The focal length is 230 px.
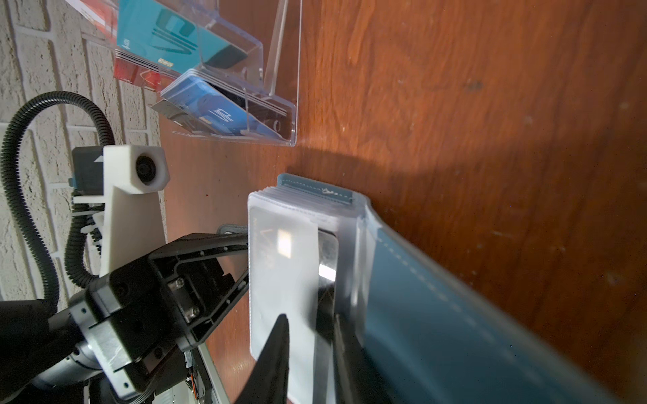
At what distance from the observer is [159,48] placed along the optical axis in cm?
13.7

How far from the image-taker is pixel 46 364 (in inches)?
5.84

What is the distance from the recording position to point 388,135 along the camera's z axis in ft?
0.303

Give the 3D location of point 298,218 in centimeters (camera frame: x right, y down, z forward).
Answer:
(-0.5, 0.8, 9.4)

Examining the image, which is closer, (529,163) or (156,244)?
(529,163)

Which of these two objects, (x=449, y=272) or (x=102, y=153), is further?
(x=102, y=153)

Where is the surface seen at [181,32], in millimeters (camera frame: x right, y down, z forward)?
(-63, -76, 111)

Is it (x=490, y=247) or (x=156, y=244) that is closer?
(x=490, y=247)

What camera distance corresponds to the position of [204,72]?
0.336ft

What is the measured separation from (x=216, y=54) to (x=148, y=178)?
10.1 cm

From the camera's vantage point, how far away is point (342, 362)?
7.1 centimetres

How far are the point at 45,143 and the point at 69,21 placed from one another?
0.231m

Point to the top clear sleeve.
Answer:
(280,266)

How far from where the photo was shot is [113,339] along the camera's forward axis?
12.3cm

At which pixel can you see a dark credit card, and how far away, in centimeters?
[327,258], 8.7 centimeters

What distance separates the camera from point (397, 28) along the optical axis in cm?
8.5

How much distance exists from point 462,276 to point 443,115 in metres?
0.051

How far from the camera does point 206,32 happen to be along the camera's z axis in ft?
0.342

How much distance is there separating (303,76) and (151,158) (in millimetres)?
123
